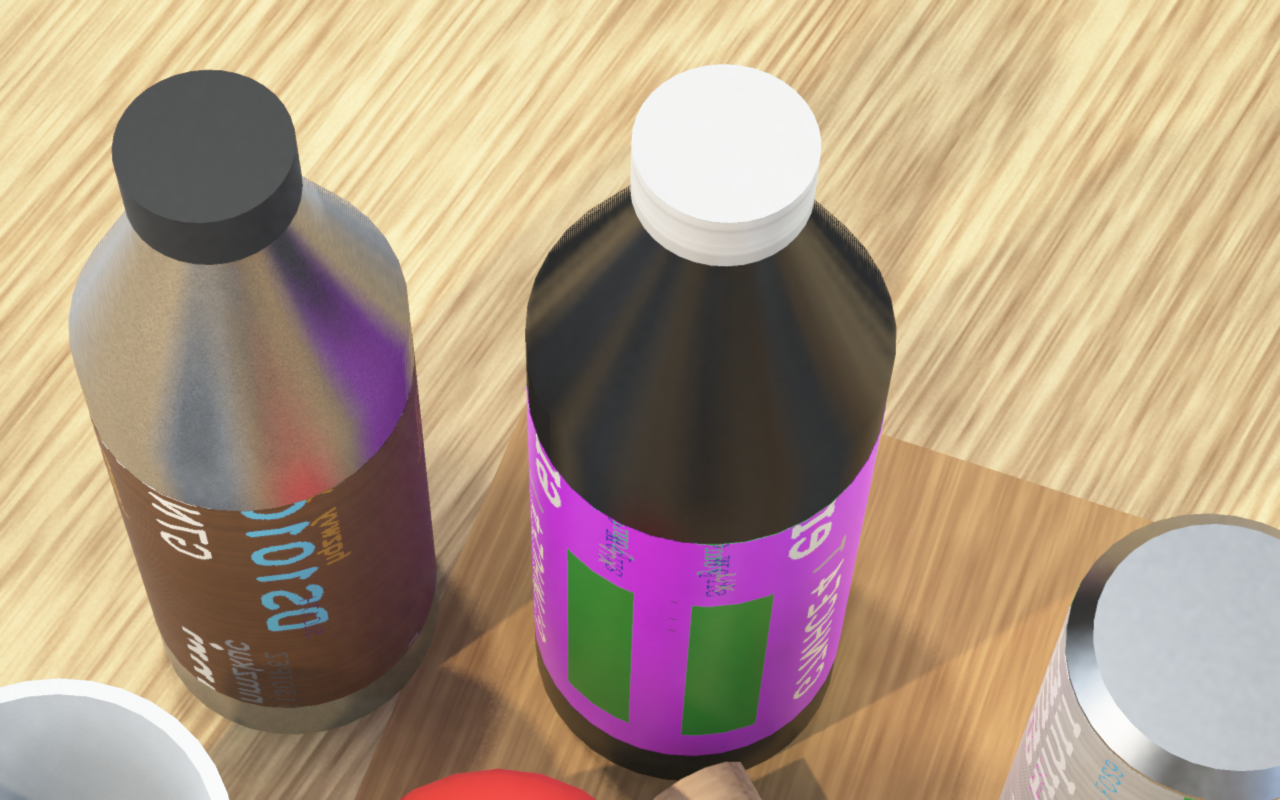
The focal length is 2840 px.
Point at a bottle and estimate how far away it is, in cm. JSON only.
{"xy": [702, 434], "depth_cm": 47.8}
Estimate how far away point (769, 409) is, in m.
0.476
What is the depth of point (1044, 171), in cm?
68.0
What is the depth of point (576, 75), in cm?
69.1
